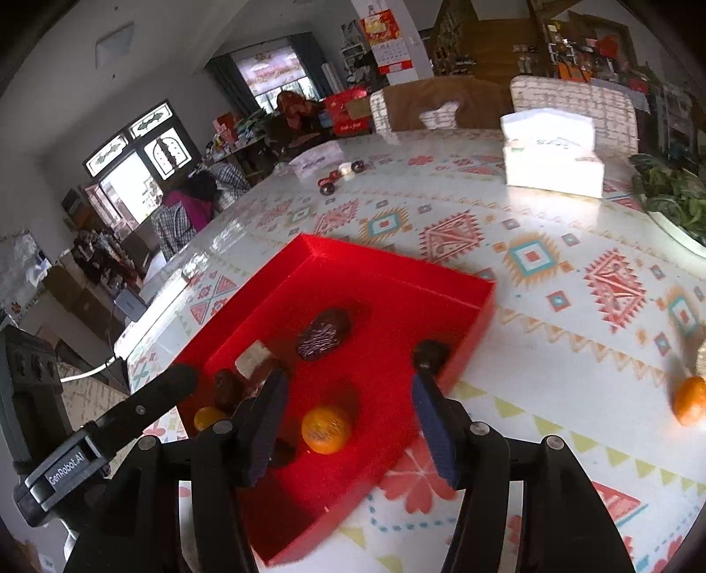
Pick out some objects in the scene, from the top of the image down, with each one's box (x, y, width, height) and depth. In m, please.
- patterned chair: [370, 76, 143, 57], 0.609 m
- red box: [325, 88, 43, 47], 2.316 m
- red box: [175, 235, 320, 331], 0.231 m
- dark round fruit: [412, 339, 39, 37], 0.168 m
- dark round fruit: [214, 369, 30, 46], 0.206 m
- orange fruit: [301, 406, 51, 48], 0.149 m
- orange fruit: [194, 406, 35, 26], 0.183 m

